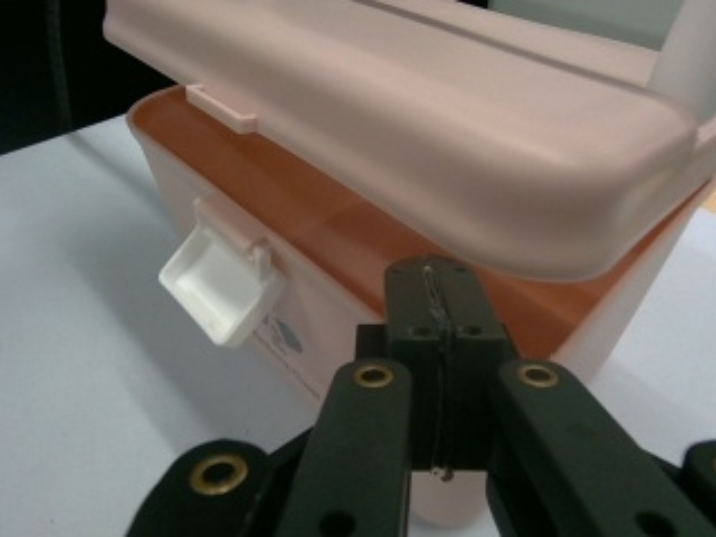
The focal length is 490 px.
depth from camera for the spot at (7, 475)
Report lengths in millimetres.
239 mm.

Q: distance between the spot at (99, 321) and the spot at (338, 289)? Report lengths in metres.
0.231 m.

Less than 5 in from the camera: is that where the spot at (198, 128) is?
No.

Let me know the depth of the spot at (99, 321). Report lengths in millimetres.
305 mm.

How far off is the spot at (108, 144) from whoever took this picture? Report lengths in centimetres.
45.6 cm.

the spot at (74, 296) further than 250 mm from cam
Yes.

